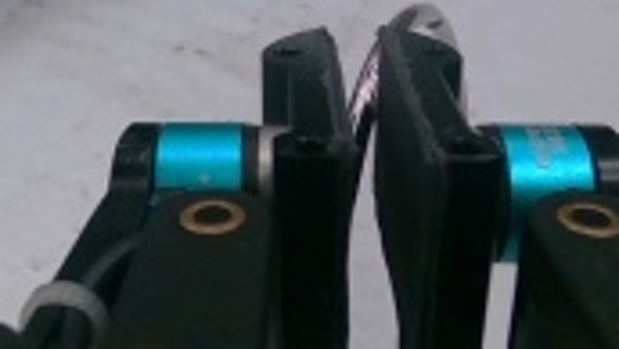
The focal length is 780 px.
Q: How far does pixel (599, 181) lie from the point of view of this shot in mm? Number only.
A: 83
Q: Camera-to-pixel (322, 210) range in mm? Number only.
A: 83
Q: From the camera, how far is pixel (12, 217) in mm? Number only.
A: 196
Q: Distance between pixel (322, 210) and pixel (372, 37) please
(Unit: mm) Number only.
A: 161
